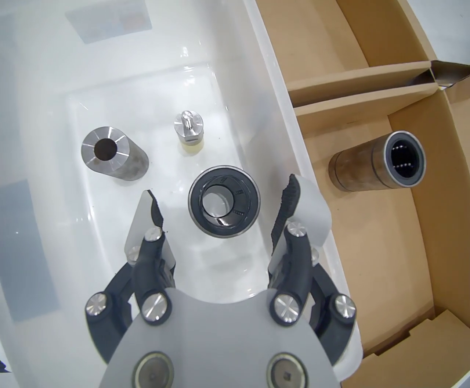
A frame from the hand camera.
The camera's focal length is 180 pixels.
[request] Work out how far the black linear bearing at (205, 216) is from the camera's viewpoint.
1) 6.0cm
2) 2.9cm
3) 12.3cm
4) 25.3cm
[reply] 3
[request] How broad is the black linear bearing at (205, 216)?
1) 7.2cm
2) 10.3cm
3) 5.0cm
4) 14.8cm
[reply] 3
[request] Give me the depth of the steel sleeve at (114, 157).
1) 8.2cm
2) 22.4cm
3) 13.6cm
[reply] 3
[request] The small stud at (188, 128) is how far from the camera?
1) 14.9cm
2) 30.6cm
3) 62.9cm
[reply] 1
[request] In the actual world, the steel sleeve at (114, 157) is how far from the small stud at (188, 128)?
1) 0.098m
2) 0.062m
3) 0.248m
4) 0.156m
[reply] 2
